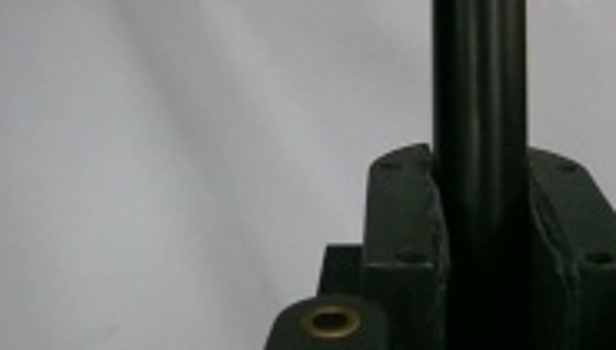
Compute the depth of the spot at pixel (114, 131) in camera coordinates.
Estimated at 21.6 centimetres.
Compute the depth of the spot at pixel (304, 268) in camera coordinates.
Estimated at 19.4 centimetres.
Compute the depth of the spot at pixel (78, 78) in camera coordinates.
Estimated at 22.7 centimetres.
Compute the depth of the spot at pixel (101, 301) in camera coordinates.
Estimated at 18.7 centimetres.
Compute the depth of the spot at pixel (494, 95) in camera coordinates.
Estimated at 7.7 centimetres.
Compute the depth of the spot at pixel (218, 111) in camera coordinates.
Estimated at 22.2 centimetres.
